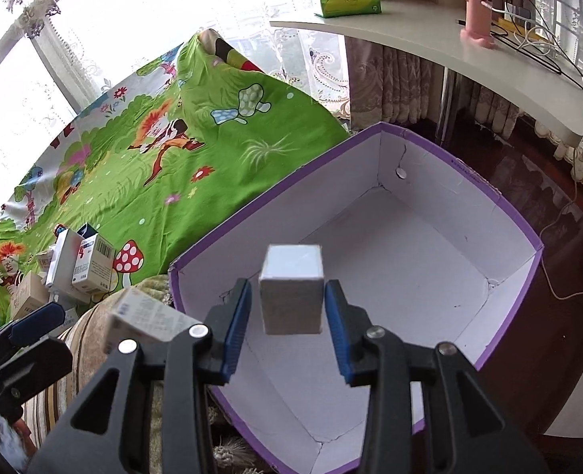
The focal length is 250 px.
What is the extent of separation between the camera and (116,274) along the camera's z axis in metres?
0.26

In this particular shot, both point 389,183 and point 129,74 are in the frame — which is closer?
point 389,183

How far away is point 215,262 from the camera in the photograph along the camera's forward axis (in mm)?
259

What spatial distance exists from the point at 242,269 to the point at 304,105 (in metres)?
0.23

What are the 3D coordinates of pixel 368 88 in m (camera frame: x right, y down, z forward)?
(0.308, -0.577, 0.805)

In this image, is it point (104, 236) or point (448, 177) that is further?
point (104, 236)

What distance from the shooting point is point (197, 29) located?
0.47 metres

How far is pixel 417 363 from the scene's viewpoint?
0.07 metres

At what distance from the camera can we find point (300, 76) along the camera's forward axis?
0.72 meters

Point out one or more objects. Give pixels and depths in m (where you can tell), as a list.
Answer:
- barcoded box [145, 316]
- plain white box [291, 292]: 0.112 m
- white shelf [424, 32]: 0.231 m
- purple carton [516, 228]

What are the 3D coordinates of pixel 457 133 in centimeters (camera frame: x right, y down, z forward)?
(95.7, -57.7, 108.0)

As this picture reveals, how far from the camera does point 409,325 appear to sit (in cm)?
24.8

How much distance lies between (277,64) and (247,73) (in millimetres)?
473

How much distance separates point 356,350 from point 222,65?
16.58 inches

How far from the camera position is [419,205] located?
30.2 centimetres

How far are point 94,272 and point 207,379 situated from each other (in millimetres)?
265

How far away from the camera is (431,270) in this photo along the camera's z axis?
0.890 ft
